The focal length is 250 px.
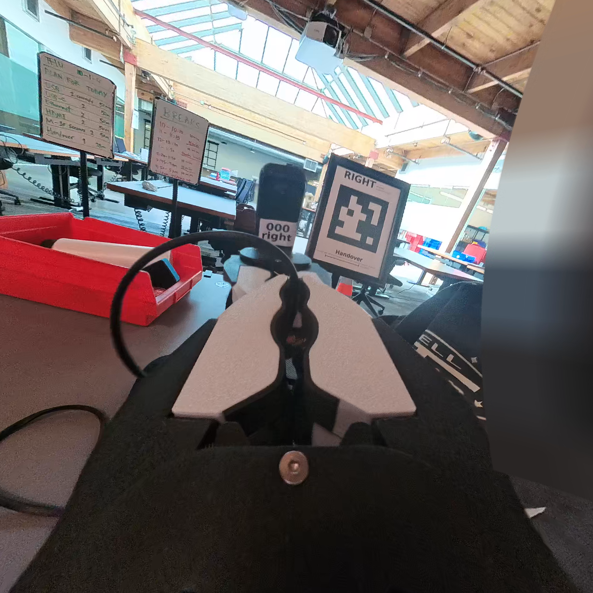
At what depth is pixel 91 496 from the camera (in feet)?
0.160

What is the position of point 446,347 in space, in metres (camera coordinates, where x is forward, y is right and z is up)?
(0.308, 0.186, -0.064)

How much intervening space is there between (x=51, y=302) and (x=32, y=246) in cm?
9.3

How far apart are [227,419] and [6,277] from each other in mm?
528

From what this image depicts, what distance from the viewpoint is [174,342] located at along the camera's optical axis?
39.8 centimetres

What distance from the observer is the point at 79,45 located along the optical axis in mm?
4931

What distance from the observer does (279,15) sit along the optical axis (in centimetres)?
307.2

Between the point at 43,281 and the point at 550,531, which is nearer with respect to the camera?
the point at 550,531

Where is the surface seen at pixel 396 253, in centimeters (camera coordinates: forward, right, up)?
(269.5, 108.6, 46.7)

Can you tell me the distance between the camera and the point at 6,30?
395.5 cm

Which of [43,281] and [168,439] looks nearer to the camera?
[168,439]

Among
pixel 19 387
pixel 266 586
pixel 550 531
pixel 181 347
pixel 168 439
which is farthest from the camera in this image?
pixel 19 387

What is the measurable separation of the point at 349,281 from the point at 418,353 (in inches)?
61.64

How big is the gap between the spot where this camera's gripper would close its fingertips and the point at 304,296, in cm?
3.4

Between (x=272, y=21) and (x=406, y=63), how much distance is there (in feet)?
6.330

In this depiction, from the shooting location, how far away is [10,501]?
0.605 ft

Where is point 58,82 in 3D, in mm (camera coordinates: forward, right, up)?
(1039, -992, 896)

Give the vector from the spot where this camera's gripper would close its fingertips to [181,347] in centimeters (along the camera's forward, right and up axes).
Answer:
(-6.1, -3.7, -2.7)

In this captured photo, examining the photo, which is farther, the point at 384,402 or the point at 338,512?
the point at 384,402

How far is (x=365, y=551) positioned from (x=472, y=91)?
17.867ft

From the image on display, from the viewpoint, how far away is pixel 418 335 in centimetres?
35.3

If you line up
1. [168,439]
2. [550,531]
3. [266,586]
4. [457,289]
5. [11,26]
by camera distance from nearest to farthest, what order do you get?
[266,586]
[168,439]
[550,531]
[457,289]
[11,26]

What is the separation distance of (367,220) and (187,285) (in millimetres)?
495

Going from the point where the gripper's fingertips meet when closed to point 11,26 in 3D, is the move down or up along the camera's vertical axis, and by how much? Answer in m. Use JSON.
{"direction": "up", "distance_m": 4.326}

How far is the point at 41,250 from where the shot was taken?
13.84 inches

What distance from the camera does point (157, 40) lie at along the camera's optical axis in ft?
16.385

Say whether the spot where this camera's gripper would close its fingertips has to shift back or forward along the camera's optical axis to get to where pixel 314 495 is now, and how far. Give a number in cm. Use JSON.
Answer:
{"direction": "back", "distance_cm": 9.8}
